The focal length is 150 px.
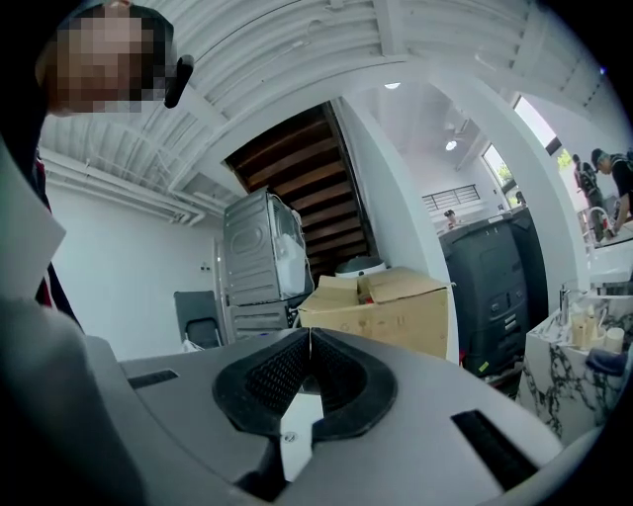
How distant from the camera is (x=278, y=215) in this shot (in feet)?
3.60

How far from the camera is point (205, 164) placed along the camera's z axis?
126.1 cm

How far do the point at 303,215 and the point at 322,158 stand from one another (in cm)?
85.0

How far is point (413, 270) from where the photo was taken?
2.309 ft

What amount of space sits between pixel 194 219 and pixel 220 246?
2.393 ft

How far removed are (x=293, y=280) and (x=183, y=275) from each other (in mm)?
1935

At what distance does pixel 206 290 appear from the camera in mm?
2046

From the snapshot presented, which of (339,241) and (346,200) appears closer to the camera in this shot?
(346,200)

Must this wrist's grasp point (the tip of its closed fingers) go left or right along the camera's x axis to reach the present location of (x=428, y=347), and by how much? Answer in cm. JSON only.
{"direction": "right", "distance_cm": 37.3}

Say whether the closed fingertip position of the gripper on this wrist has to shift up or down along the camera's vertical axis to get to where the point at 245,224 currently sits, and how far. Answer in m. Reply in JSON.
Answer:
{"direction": "up", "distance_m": 0.264}

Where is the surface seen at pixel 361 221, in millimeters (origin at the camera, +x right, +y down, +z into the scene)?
(642, -432, 2001)

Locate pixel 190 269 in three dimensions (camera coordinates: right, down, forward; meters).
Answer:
(-1.907, 0.251, 1.893)

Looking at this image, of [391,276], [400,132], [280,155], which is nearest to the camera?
[391,276]

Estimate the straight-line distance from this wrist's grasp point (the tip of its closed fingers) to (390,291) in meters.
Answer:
0.49

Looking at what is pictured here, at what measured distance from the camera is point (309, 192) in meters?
1.85

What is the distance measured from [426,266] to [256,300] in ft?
3.30

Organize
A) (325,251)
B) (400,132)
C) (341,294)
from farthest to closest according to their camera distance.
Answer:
(400,132) → (325,251) → (341,294)

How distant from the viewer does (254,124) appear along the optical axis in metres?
1.05

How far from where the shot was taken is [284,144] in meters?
1.38

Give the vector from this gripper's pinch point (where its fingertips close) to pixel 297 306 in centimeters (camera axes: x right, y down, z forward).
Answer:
(-11.3, 30.7, 85.4)

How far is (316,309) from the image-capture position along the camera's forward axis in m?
0.54

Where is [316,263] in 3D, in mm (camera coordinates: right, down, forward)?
(32, 190, 2699)

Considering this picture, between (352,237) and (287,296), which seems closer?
(287,296)

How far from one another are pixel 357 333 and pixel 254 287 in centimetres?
74.8

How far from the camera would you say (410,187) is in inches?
26.18

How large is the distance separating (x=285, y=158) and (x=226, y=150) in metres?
0.65
